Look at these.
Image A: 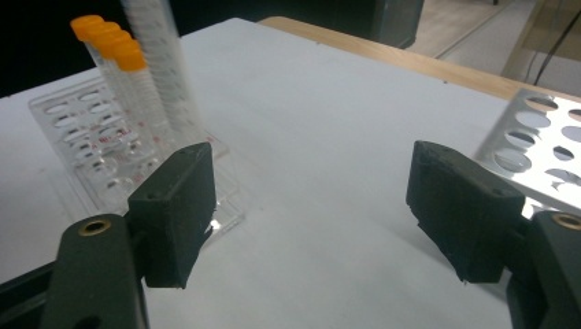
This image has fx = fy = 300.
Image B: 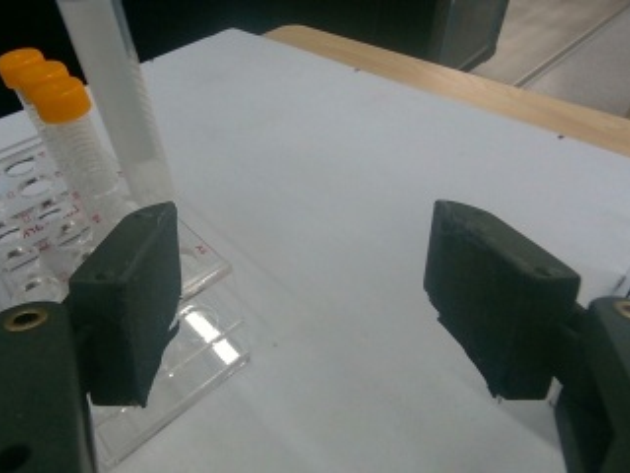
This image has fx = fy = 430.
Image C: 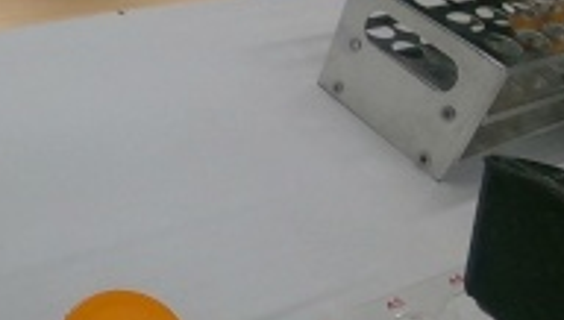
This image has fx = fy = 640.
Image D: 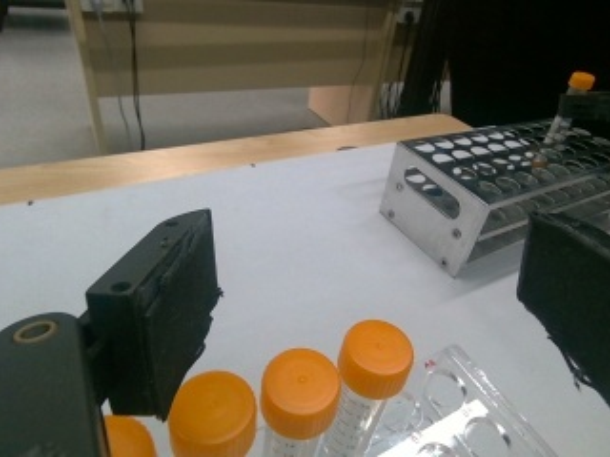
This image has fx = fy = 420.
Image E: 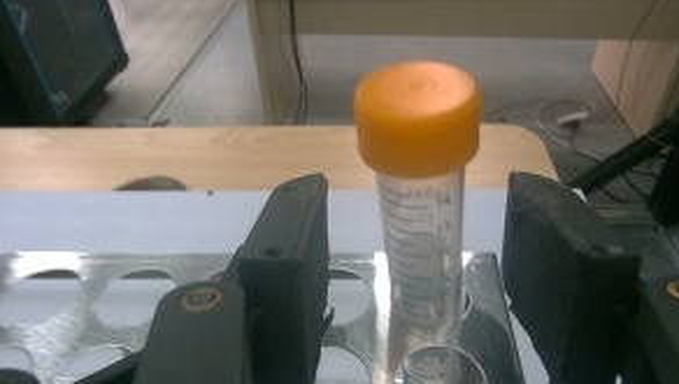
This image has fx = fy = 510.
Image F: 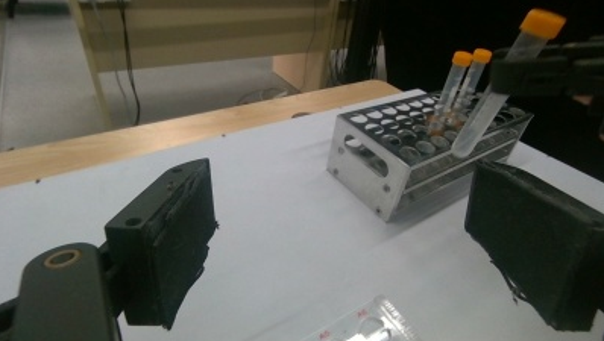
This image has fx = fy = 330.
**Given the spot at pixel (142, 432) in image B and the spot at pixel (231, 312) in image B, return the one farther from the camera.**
The spot at pixel (231, 312) in image B lies farther out.

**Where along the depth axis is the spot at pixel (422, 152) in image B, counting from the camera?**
Estimated at 34.0 centimeters.

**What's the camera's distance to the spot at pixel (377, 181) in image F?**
32.8 centimeters from the camera.

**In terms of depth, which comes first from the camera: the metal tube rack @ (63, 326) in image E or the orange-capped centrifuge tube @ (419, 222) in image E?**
The nearer one is the orange-capped centrifuge tube.

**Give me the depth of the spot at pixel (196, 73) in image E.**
Somewhere near 206.0 centimeters.

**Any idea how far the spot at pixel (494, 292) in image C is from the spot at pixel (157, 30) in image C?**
It's about 35.6 centimeters.

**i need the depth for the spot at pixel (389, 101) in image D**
191.4 centimeters, roughly.

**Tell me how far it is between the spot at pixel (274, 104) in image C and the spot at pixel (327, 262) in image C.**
Best guess: 12.4 centimeters.

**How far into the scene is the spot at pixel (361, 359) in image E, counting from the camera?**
Roughly 10.6 centimeters.

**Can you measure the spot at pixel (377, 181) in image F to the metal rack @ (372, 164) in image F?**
approx 2.0 centimeters

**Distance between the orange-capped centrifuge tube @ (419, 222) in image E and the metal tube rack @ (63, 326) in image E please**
Roughly 8.4 centimeters in a straight line.

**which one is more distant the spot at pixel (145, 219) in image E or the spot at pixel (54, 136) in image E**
The spot at pixel (54, 136) in image E is further away.

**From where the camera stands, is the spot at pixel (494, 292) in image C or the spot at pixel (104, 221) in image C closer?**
The spot at pixel (494, 292) in image C is closer to the camera.

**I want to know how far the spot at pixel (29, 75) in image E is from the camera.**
Close to 140.2 centimeters.

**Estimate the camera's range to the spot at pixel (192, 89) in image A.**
Roughly 37.3 centimeters from the viewpoint.

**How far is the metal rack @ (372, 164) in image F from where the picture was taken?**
Maybe 33.7 centimeters.

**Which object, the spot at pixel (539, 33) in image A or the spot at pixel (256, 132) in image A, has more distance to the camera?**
My answer is the spot at pixel (539, 33) in image A.

